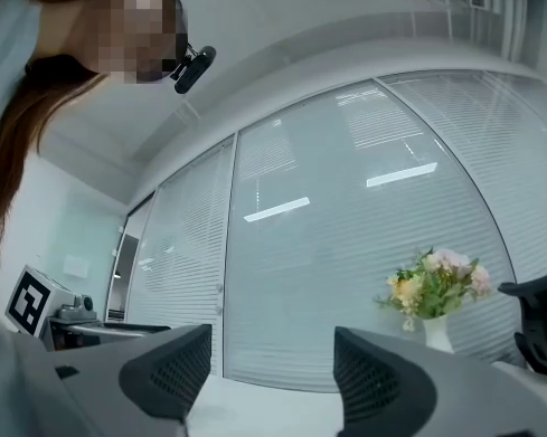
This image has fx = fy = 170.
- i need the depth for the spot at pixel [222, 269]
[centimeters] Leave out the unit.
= 70.9
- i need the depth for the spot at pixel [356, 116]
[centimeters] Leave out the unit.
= 80.2
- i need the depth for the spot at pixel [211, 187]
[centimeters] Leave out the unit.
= 108.1
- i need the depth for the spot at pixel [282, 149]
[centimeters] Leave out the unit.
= 92.8
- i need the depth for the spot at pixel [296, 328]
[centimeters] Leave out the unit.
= 47.1
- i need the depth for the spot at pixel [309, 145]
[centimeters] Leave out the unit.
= 84.3
